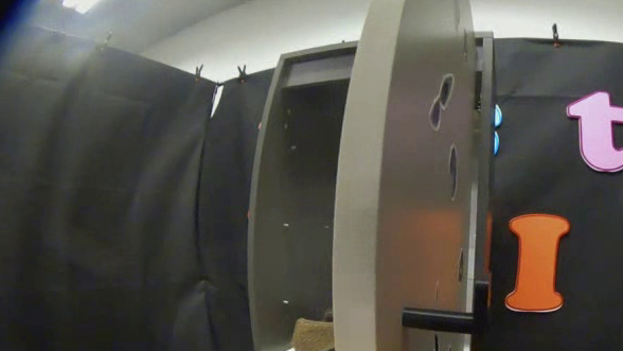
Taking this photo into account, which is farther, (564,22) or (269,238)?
(564,22)

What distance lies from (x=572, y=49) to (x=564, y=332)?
1.026 meters

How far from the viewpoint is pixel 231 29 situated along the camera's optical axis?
1856 mm

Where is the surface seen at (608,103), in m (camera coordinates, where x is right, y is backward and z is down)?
(0.808, -0.715, -0.289)

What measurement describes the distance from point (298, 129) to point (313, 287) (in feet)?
1.241

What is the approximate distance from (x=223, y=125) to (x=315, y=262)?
944 millimetres

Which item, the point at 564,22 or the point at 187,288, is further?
the point at 187,288

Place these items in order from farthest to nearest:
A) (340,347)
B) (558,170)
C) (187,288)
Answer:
(187,288), (558,170), (340,347)

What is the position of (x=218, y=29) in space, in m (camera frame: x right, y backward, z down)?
(-0.684, -1.950, -1.026)

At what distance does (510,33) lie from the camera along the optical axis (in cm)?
99.4

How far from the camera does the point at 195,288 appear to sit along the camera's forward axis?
1291mm

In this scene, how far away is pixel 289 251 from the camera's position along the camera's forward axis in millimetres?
678

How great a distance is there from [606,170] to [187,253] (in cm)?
149.9

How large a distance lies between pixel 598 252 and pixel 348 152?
90.5 centimetres

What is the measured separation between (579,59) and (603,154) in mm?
383

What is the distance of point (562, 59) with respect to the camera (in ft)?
2.743

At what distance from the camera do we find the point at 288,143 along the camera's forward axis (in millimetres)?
679

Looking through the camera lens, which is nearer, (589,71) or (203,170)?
(589,71)

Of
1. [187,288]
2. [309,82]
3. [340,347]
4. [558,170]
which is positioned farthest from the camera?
[187,288]

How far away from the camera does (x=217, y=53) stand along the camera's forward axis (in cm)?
179.3

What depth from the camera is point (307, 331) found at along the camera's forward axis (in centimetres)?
56.6

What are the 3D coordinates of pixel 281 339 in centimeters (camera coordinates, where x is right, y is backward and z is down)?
(-8.4, -60.6, 34.6)

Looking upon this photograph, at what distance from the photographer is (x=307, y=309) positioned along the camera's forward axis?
0.703 metres
